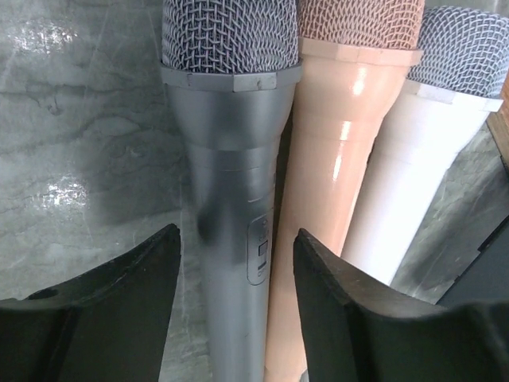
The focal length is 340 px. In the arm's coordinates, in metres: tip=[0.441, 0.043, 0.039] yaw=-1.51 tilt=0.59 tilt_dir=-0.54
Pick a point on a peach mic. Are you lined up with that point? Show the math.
Peach mic: pixel (336, 143)
Where the gripper would land: (237, 233)
Offset right in the image: about 0.037 m
Offset up in the image: about 0.041 m
Image right, in the arm's axes = (cos(yaw), sin(yaw)) = (cos(-1.51), sin(-1.51)) = (0.061, -0.998)
Image up, in the arm's axes = (-sin(yaw), cos(yaw)) = (0.998, 0.061)
Move = offset right * image right + offset up * image up = 0.037 * (0.061, -0.998) + 0.041 * (0.998, 0.061) = (0.043, -0.034) m
Goal = tip + move = (0.441, 0.043) + (0.043, -0.034) = (0.484, 0.009) m
Distance to move = sqrt(0.043^2 + (-0.034)^2) = 0.055 m
Lined up (within 0.02 m)? 0.055 >= 0.02, so no
